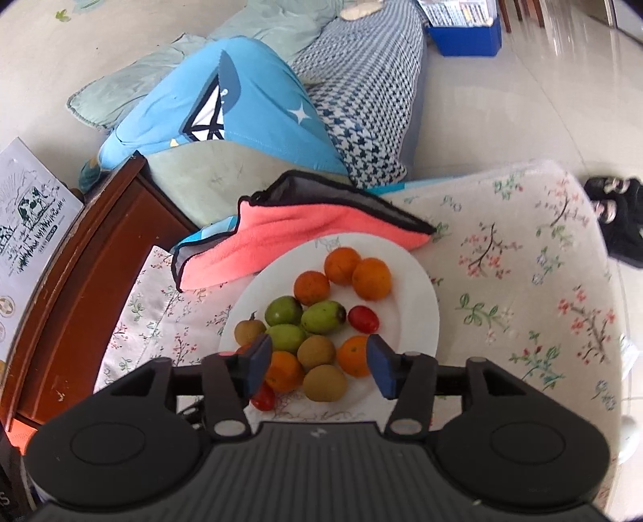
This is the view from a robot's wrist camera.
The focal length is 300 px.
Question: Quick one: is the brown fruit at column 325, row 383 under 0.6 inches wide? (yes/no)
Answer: no

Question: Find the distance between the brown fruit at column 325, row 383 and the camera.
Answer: Relative to the camera, the brown fruit at column 325, row 383 sits at a depth of 19.6 centimetres.

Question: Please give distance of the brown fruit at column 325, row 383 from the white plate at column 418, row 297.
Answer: The vector from the brown fruit at column 325, row 383 to the white plate at column 418, row 297 has a length of 9.2 centimetres.

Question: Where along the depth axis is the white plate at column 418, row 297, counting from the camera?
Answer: The white plate at column 418, row 297 sits 21.5 centimetres from the camera.

